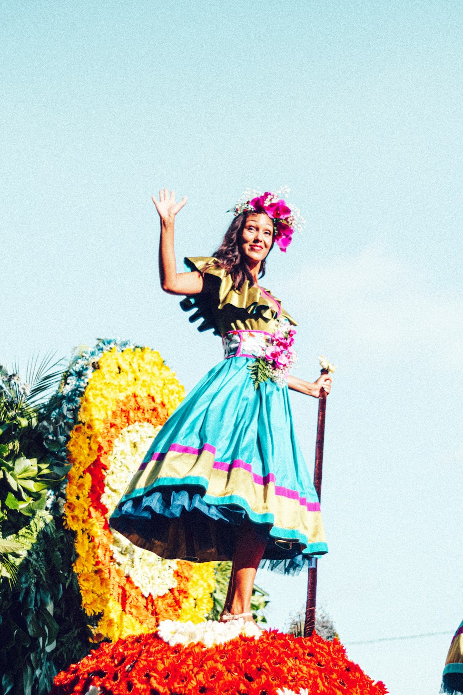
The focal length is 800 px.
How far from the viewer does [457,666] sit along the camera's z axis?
5222 mm

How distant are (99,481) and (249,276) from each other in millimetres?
1990

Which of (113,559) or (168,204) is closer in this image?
(168,204)

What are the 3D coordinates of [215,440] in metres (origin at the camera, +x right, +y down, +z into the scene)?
(-0.09, 0.54, 4.67)

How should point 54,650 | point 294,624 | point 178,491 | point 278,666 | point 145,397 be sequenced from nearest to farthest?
point 278,666 → point 178,491 → point 54,650 → point 145,397 → point 294,624

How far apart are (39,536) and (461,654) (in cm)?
299

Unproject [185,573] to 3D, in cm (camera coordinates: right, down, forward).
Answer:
(-38, 188, 662)

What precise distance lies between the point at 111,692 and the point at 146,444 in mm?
2857

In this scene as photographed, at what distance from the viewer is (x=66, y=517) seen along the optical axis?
5918mm

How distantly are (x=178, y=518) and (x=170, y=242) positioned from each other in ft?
5.67

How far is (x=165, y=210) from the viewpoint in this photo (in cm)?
502

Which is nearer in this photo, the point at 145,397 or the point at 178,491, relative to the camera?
the point at 178,491

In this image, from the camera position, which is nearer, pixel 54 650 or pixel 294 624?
pixel 54 650

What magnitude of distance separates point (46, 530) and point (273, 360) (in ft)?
6.83

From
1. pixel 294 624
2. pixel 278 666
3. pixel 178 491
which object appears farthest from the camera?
pixel 294 624

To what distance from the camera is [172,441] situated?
4676mm

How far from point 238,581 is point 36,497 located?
1.91m

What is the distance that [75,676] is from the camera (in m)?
4.25

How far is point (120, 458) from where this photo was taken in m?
6.34

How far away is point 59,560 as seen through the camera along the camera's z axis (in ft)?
18.8

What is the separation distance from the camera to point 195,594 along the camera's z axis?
6.60 m

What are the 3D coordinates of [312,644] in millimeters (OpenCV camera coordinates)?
(409, 1500, 4029)

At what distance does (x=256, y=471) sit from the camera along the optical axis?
15.2 feet
